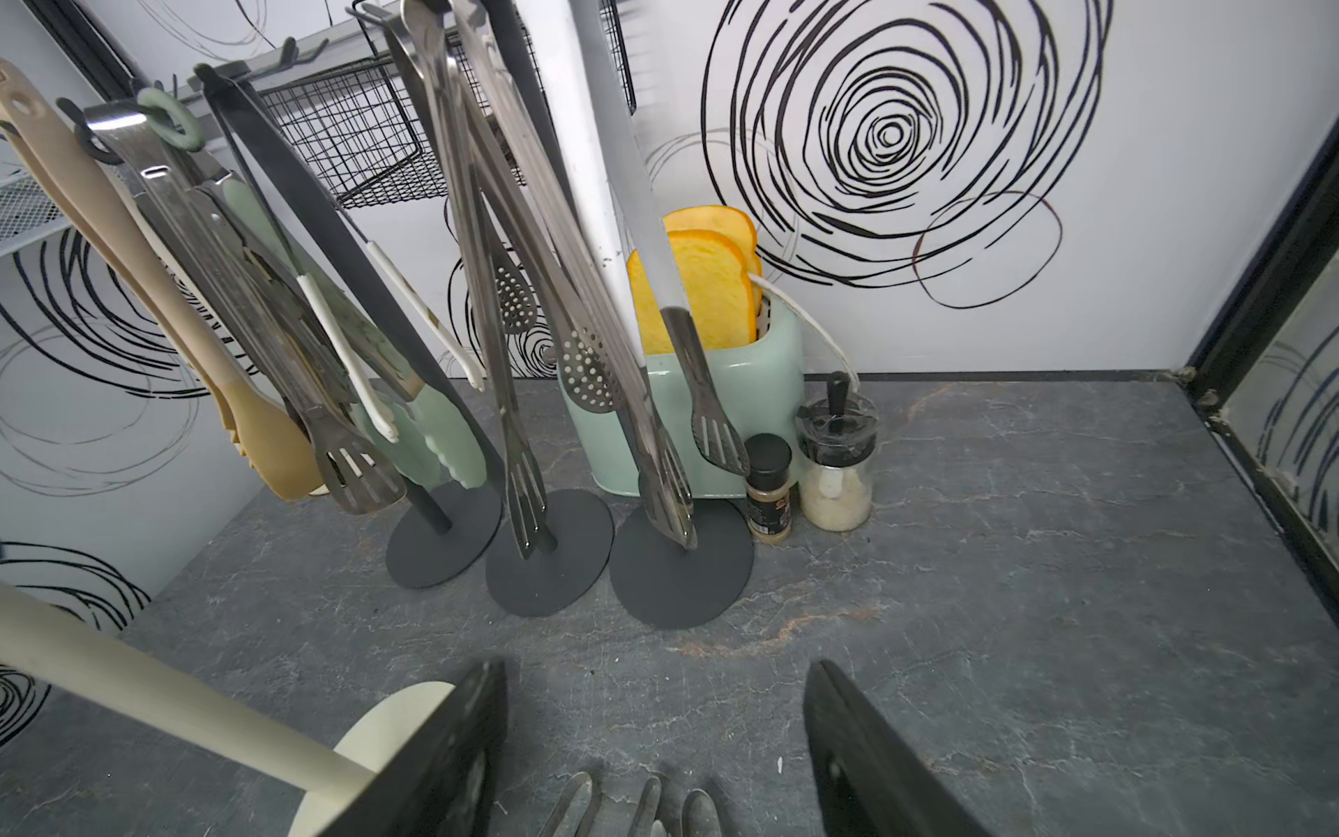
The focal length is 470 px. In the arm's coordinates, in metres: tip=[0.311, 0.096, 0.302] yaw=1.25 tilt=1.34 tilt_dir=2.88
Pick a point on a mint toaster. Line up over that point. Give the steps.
Mint toaster: at (761, 393)
Spot straight below the gripper: below the image
Error right in the image ~ 0.047 m
Error up in the image ~ 0.265 m
Image right, in the arm's axes = (cos(yaw), sin(yaw)) = (cos(1.25), sin(1.25)) = (0.315, 0.949)
Image up, in the arm's axes = (-sin(yaw), cos(yaw)) = (-0.949, 0.315)
Move = error right * image right + error up * image up = 0.047 * (0.315, 0.949) + 0.265 * (-0.949, 0.315) = (-0.237, 0.128) m
New position = tip + move = (0.311, 0.096) + (-0.237, 0.128) = (0.074, 0.224) m
Length of the move = sqrt((-0.237)**2 + 0.128**2) = 0.269 m
Lined up to begin with (within 0.02 m)? 0.269 >= 0.02, so no
